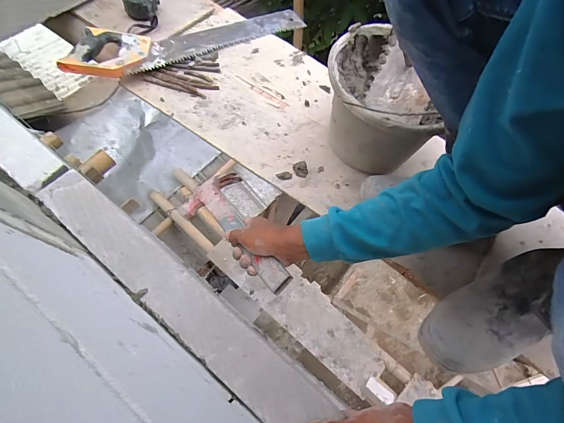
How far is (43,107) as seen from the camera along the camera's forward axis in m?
2.009

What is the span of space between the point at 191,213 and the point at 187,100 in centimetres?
21.8

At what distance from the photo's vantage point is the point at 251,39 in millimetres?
727

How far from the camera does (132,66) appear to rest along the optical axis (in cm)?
60.7

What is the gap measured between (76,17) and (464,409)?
3.115 feet

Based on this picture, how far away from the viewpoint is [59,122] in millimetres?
2110

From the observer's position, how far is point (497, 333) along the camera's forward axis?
42.1 centimetres

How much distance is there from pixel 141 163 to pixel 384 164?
222.2 centimetres

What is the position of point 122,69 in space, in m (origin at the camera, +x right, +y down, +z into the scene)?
(-0.290, -0.256, 0.599)

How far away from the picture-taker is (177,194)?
8.458 ft

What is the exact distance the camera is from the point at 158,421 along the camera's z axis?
207 mm

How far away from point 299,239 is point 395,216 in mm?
127

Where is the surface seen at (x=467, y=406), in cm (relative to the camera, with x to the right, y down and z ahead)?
(20.1, 21.2, 33.6)

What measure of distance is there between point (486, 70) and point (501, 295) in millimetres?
314

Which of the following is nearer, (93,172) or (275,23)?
(275,23)

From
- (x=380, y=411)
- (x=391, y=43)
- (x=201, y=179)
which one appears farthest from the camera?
(x=201, y=179)

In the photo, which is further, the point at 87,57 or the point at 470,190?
the point at 87,57

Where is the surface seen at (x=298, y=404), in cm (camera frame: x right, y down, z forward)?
(2.2, 25.3, 40.8)

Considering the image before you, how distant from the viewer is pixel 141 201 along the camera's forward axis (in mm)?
2405

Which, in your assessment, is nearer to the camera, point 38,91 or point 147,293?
point 147,293

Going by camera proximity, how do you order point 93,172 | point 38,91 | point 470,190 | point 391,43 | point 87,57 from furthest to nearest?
point 38,91
point 93,172
point 87,57
point 391,43
point 470,190

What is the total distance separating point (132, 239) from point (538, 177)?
510mm

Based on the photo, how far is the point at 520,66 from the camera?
22.2cm
